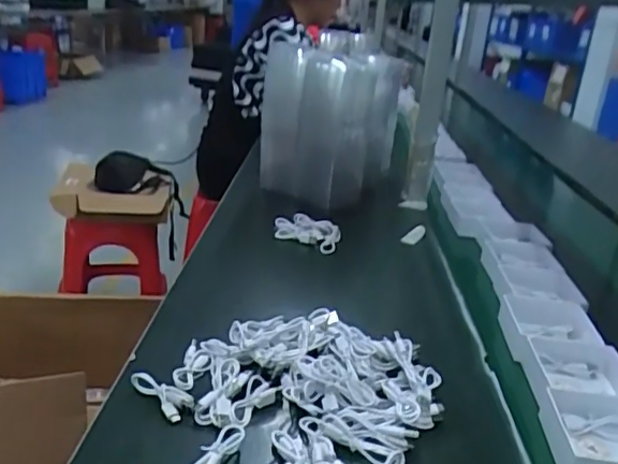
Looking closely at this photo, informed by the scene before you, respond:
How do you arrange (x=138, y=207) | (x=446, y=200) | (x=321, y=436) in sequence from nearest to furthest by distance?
(x=321, y=436)
(x=446, y=200)
(x=138, y=207)

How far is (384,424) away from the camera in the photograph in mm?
547

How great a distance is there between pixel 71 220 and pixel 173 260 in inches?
21.99

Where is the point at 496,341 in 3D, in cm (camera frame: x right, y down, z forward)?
(23.5, 13.7, 76.6)

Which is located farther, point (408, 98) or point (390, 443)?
point (408, 98)

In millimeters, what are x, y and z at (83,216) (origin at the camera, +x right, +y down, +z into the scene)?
(-619, -43, 1669)

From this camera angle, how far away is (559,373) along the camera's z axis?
0.685m

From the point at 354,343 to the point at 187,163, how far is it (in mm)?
1876

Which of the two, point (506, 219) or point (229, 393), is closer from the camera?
point (229, 393)

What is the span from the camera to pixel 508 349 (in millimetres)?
738

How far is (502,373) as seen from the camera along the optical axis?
74.0 centimetres

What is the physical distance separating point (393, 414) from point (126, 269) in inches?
68.82

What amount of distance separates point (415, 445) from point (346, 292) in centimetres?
54.8

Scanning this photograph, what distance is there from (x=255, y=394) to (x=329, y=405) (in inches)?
2.77

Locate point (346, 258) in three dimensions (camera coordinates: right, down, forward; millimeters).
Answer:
(63, 44, 1029)

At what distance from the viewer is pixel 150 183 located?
203.2 centimetres

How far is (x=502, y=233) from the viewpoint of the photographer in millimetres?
1105

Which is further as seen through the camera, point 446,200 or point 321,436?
point 446,200

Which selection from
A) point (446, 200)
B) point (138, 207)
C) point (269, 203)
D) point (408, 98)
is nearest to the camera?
point (269, 203)

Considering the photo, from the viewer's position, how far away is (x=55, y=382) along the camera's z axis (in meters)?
1.031

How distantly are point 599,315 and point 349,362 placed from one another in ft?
2.679

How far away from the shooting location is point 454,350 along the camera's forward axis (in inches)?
26.85

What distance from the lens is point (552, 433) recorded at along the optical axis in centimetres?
57.5
